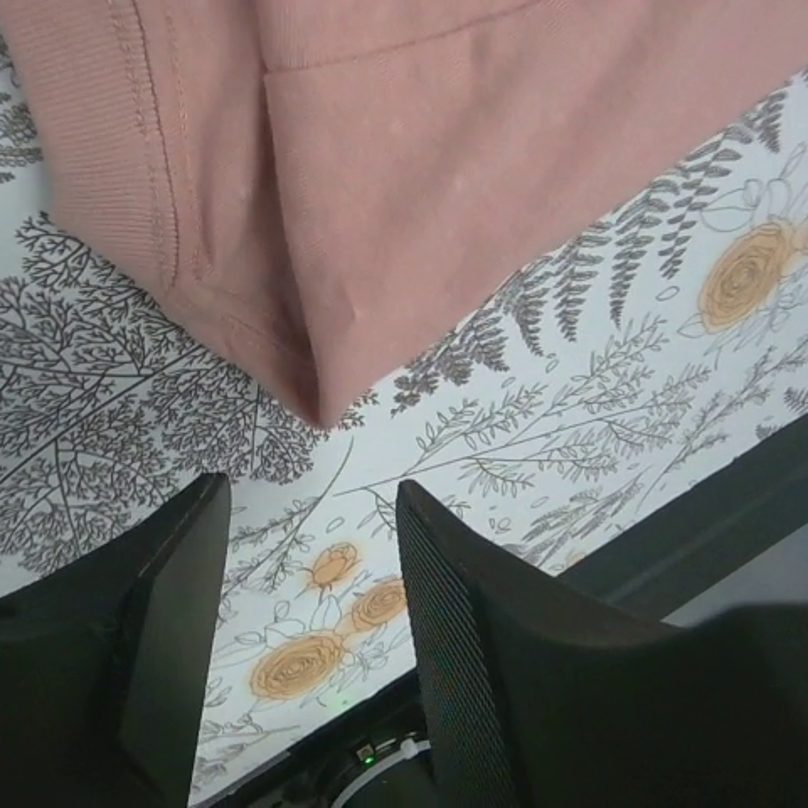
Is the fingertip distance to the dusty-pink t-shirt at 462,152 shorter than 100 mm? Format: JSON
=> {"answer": true}
